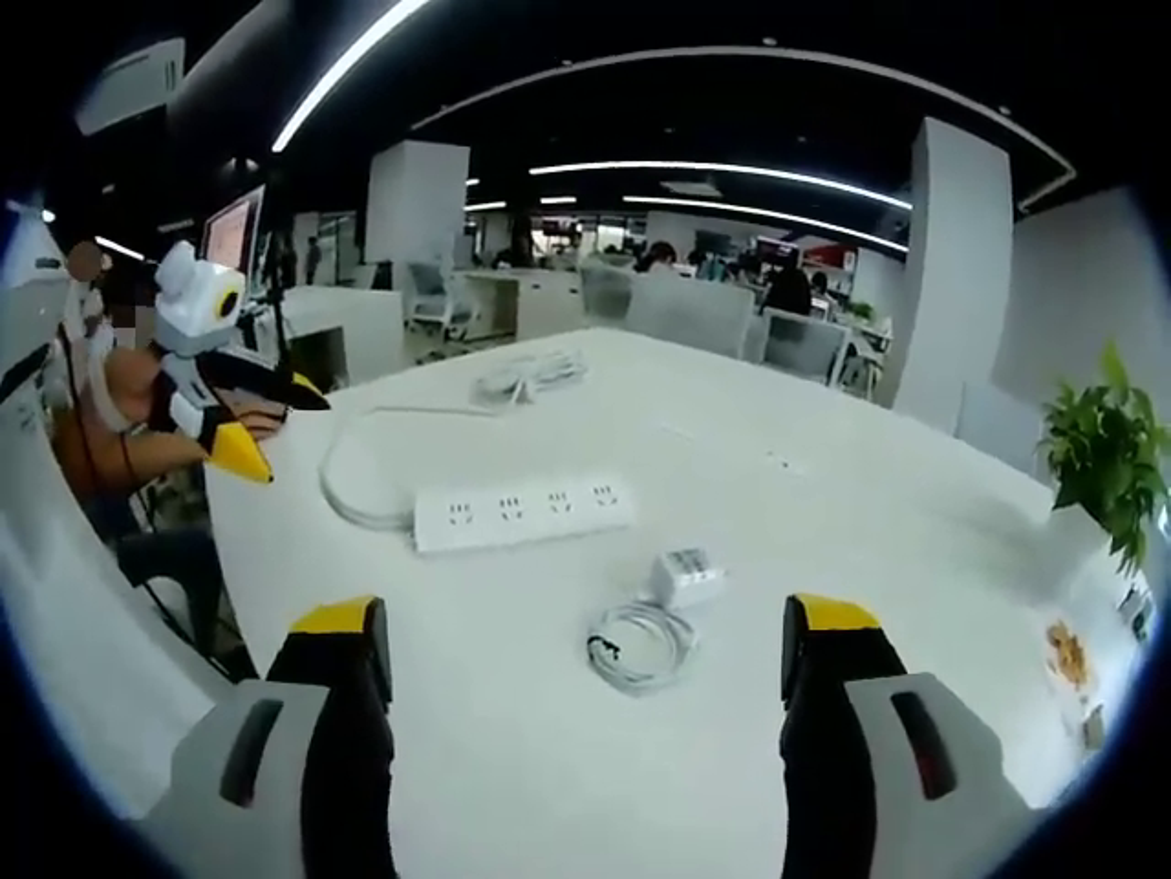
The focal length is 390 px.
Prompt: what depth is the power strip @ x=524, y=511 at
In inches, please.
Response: 13.0 inches

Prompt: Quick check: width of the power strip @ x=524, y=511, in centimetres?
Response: 5.4 centimetres

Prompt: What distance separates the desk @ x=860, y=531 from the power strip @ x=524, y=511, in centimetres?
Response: 37.8 centimetres

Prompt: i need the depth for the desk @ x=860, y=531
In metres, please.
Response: 0.359 metres

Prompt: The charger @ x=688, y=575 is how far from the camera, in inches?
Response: 10.2 inches

